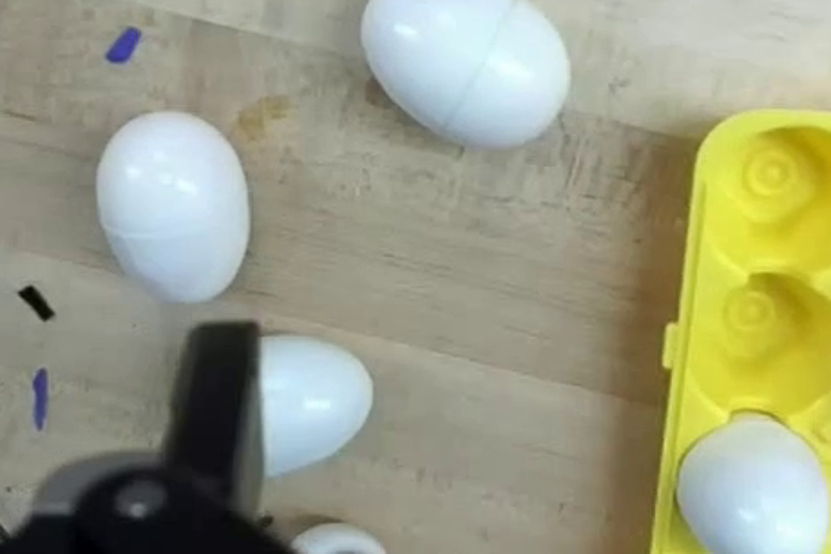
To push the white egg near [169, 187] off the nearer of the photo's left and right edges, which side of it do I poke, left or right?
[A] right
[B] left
A
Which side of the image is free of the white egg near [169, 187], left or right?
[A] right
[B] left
A
